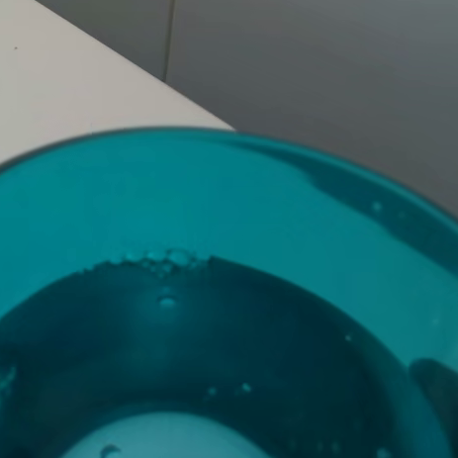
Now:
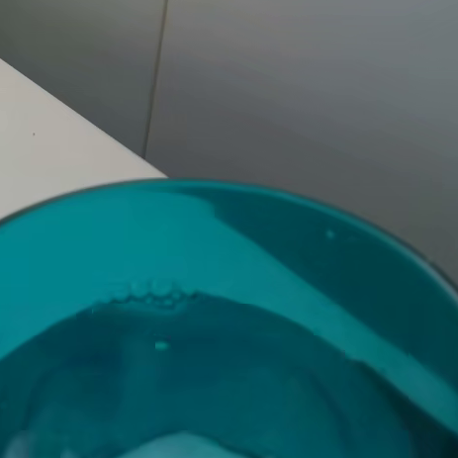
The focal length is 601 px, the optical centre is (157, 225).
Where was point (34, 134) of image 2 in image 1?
[8, 42]
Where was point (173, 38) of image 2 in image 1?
out of view
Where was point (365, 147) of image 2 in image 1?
[447, 56]
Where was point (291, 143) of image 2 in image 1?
[345, 57]
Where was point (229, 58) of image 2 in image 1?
out of view
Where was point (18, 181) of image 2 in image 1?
out of view
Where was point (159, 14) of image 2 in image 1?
out of view
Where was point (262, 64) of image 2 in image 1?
out of view
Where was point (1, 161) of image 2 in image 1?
out of view
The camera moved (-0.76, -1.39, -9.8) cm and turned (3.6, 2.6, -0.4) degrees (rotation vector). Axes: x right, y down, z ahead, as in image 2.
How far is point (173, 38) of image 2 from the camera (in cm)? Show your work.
Match in image 1: out of view, so can't triangulate
Depth by eye: about 52.9 cm
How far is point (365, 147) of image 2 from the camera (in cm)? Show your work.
Match in image 1: (447, 56)
Lens distortion: small
With the camera's turn undone = (447, 56) rotated by (-3.6, -2.6, 0.4) degrees = (411, 101)
Shift in x = 411 - 365 = 46 px
Pixels from centre = 411 - 157 = 254 px
Depth = (focal length * move right - pixels from centre * move ahead) / shift = (601 * (-0.76) - 254 * (-9.8)) / 46 = (-456.76 - (-2489.2)) / 46 = 2032.44 / 46 = 44.2 cm
